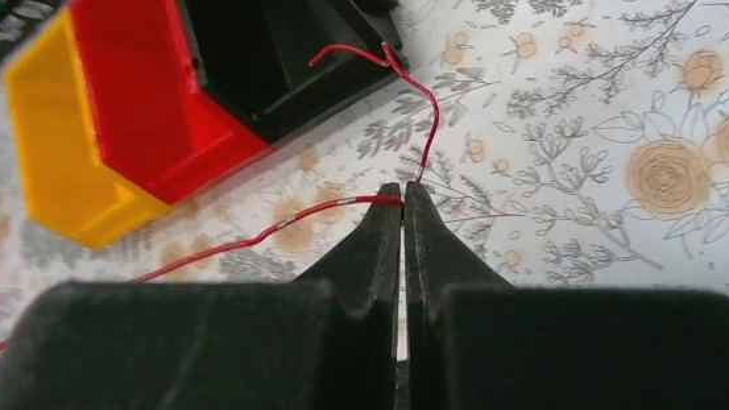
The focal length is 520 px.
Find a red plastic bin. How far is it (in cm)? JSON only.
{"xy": [166, 137], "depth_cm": 43.1}
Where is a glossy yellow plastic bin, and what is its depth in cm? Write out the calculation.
Pixel: (75, 197)
Edge pixels: (19, 56), (114, 241)
Span in pixels = sqrt((114 - 19)**2 + (241 - 56)**2) = 208 px
Actual span ~ 18.6 cm
Depth = focal length * actual span / span in pixels = 520 * 18.6 / 208 = 46.5 cm
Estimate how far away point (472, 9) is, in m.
0.32
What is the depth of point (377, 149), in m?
0.36
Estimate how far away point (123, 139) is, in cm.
39.8
